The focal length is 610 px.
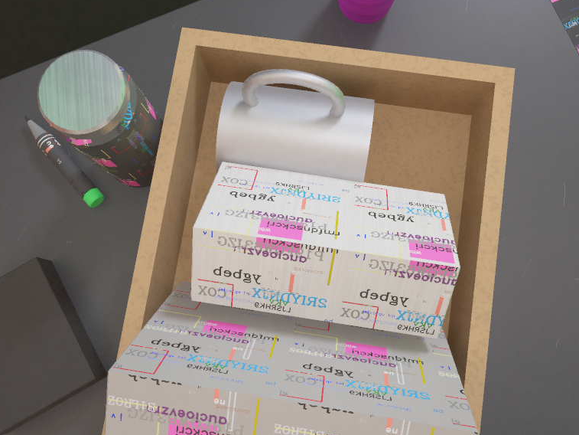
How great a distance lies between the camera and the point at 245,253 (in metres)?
0.40

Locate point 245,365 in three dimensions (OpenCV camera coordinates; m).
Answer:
(-0.027, 0.090, 0.374)

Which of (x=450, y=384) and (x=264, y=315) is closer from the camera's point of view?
(x=450, y=384)

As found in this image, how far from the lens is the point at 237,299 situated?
41.8 centimetres

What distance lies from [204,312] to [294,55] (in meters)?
0.21

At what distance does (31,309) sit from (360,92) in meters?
0.33

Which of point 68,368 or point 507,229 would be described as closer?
point 68,368

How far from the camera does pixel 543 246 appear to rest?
518 mm

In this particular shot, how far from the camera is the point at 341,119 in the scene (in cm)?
45.9

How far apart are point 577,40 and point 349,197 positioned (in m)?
1.15

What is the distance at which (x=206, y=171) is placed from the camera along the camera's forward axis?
1.768 ft

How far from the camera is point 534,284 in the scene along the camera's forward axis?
0.51 m

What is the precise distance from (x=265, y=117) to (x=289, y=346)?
170mm

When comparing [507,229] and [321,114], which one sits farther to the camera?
[507,229]

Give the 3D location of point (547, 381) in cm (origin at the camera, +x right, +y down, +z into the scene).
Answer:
(20.9, 13.2, 49.8)

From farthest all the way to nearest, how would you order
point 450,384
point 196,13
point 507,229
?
point 196,13 → point 507,229 → point 450,384

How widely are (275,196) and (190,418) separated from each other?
0.16 metres

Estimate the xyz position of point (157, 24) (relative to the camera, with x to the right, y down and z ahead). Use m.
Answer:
(-0.122, -0.178, 0.569)

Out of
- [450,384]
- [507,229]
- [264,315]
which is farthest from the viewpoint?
[507,229]

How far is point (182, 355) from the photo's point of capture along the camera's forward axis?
0.38 meters

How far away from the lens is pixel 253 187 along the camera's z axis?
44.2 centimetres

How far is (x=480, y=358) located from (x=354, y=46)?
29.3 centimetres

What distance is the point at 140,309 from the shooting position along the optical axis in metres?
0.45
